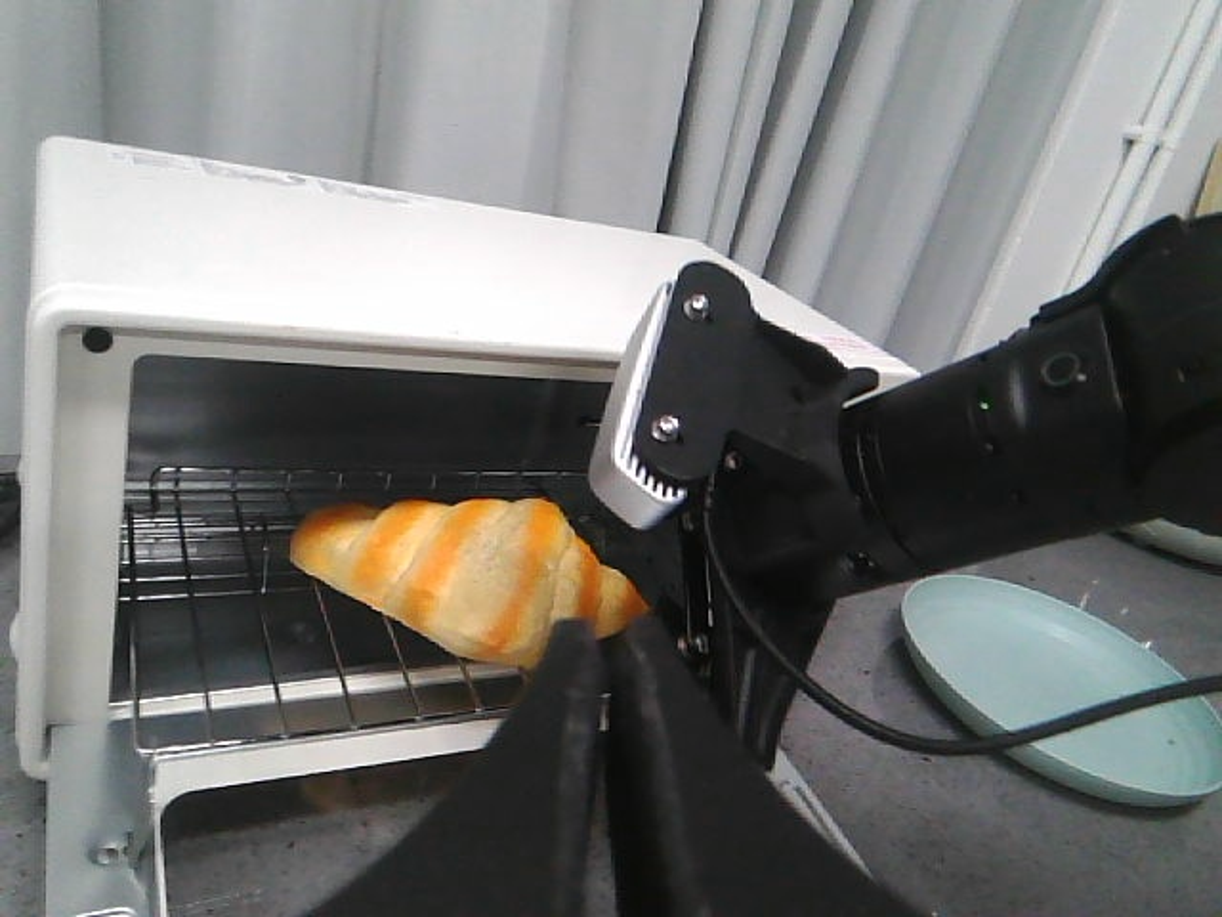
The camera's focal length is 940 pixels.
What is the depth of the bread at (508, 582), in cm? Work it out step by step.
Physical size ≈ 12.4 cm
Opposite edges: (323, 582), (629, 582)
Size in the image = 629 - 323 = 306 px
Depth = focal length · physical size / size in the image = 940 · 12.4 / 306 = 38.1 cm
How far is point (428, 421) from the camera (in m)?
0.583
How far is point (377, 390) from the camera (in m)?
0.560
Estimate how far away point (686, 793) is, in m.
0.075
